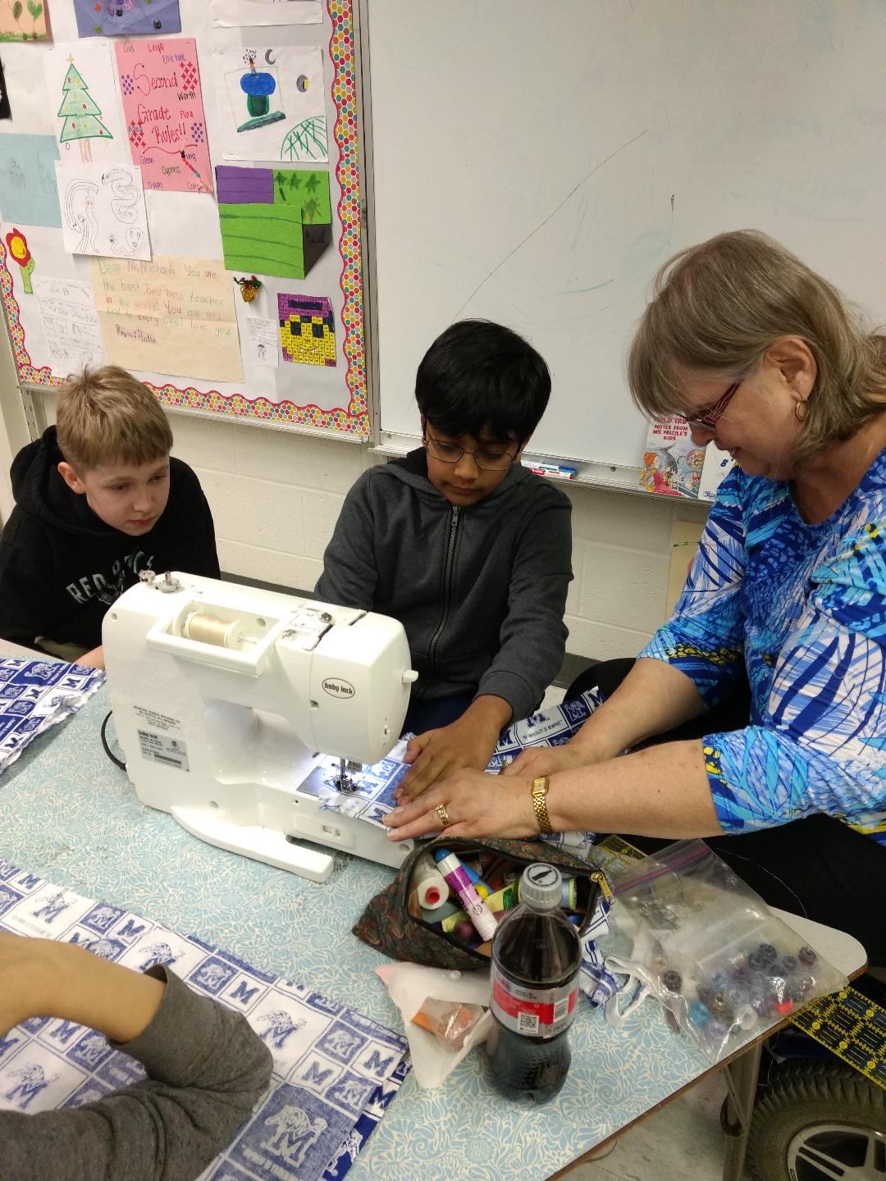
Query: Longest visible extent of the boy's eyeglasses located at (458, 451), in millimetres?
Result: Around 119 millimetres
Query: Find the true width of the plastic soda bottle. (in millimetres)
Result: Around 68 millimetres
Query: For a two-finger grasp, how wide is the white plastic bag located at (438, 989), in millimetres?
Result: Around 97 millimetres
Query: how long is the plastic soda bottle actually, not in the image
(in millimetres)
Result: Around 188 millimetres
